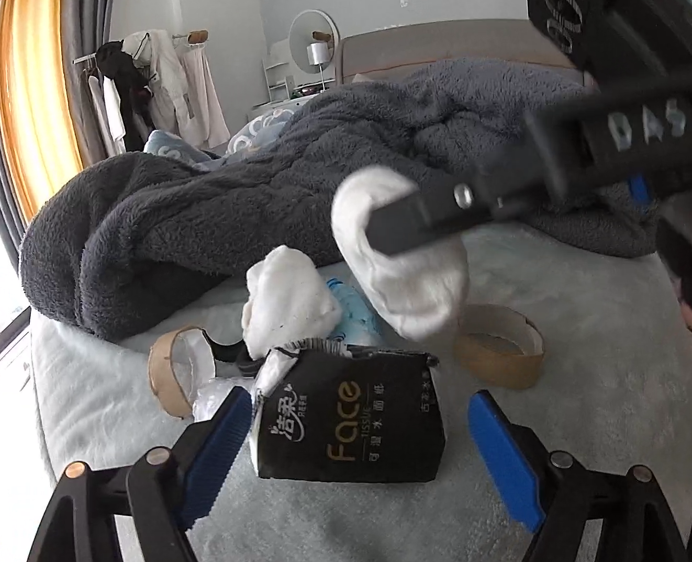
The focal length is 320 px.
Question: checking depth order, the spot at pixel x=327, y=245 or the spot at pixel x=319, y=548 nearer the camera? Return JSON.
Answer: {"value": "spot at pixel x=319, y=548"}

Question: checking depth order, the spot at pixel x=332, y=374 or the spot at pixel x=249, y=240 nearer the camera? Return JSON.
Answer: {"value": "spot at pixel x=332, y=374"}

Question: checking depth order, the spot at pixel x=123, y=274 or the spot at pixel x=308, y=455 nearer the camera? Return JSON.
Answer: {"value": "spot at pixel x=308, y=455"}

Question: Give me the range from the camera to the spot at pixel x=323, y=62. Answer in millimetres. A rough figure will do. Return JSON.
Answer: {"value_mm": 1804}

